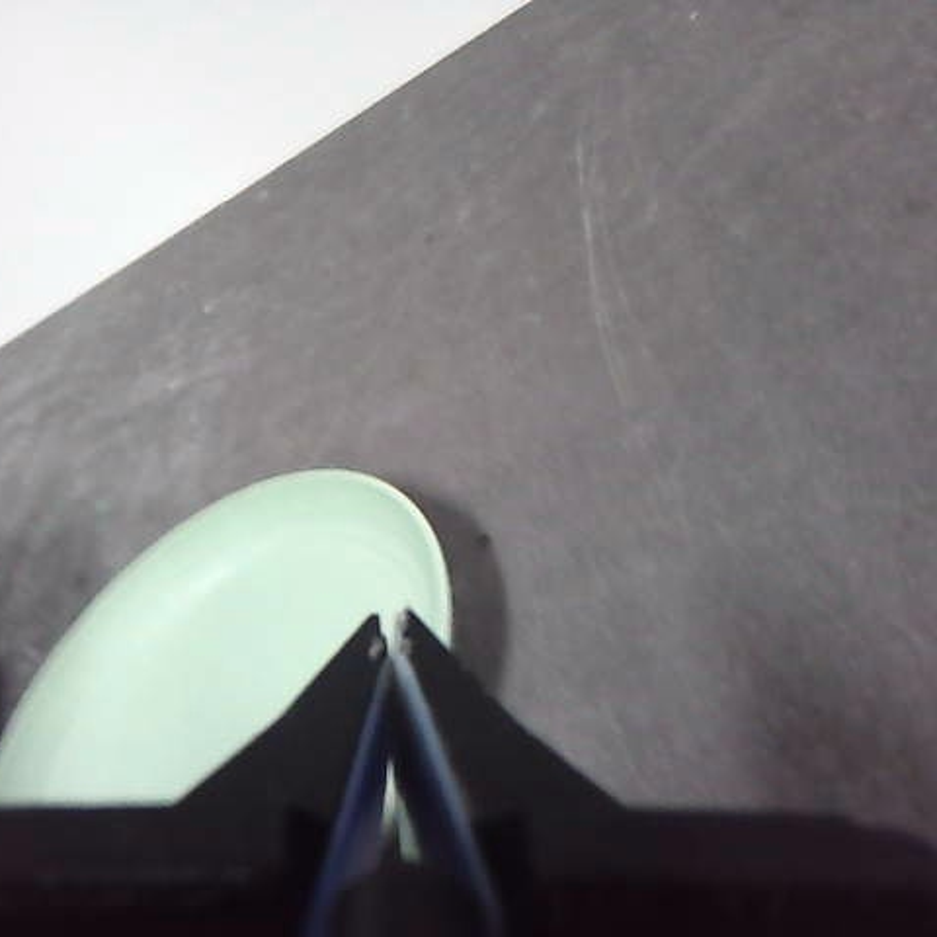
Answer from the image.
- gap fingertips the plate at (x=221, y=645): 0.231 meters
